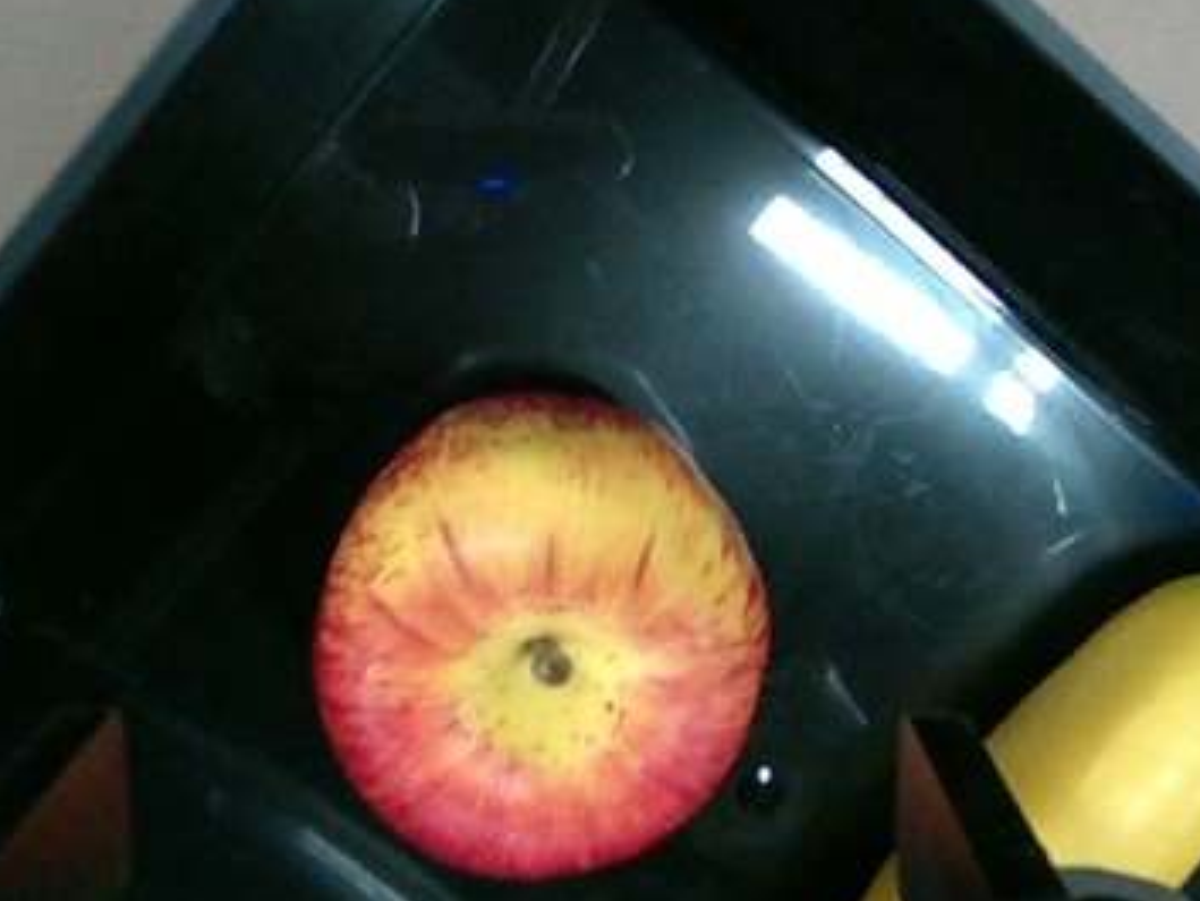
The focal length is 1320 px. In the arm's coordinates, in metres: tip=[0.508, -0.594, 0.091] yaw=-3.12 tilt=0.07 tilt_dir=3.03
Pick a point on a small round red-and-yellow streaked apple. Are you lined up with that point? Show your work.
Small round red-and-yellow streaked apple: at (542, 603)
Where the gripper would land: (512, 707)
Gap right in the image ~ 0.004 m
Gap up in the image ~ 0.016 m
Image right, in the arm's axes = (cos(yaw), sin(yaw)) = (cos(-3.12), sin(-3.12)) = (-1.000, -0.022)
Image up, in the arm's axes = (-sin(yaw), cos(yaw)) = (0.022, -1.000)
Move = gap right * image right + gap up * image up = 0.004 * (-1.000, -0.022) + 0.016 * (0.022, -1.000) = (-0.004, -0.016) m
New position = tip + move = (0.508, -0.594) + (-0.004, -0.016) = (0.504, -0.610) m
Distance to move = sqrt((-0.004)**2 + (-0.016)**2) = 0.016 m
Lined up (within 0.02 m)? 0.016 < 0.02, so yes
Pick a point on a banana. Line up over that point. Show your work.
Banana: at (1147, 746)
Where the gripper would land: (512, 707)
Gap right in the image ~ 0.112 m
Gap up in the image ~ -0.025 m
Image right, in the arm's axes = (cos(yaw), sin(yaw)) = (cos(-3.12), sin(-3.12)) = (-1.000, -0.022)
Image up, in the arm's axes = (-sin(yaw), cos(yaw)) = (0.022, -1.000)
Move = gap right * image right + gap up * image up = 0.112 * (-1.000, -0.022) + (-0.025) * (0.022, -1.000) = (-0.113, 0.023) m
New position = tip + move = (0.508, -0.594) + (-0.113, 0.023) = (0.395, -0.571) m
Distance to move = sqrt((-0.113)**2 + 0.023**2) = 0.115 m
Lined up before the move (within 0.02 m)? 0.115 >= 0.02, so no
